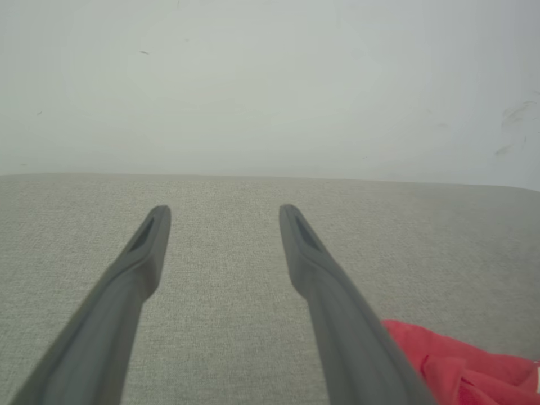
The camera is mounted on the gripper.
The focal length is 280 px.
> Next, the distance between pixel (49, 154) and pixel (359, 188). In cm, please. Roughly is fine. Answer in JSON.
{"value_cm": 60}
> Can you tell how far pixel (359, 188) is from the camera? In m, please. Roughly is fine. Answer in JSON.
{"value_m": 0.46}
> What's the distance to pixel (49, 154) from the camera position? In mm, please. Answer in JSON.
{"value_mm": 503}
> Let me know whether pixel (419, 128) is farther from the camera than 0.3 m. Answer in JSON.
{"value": true}
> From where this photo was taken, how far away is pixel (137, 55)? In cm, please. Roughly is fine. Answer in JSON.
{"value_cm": 45}
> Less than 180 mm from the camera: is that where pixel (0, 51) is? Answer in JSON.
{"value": false}
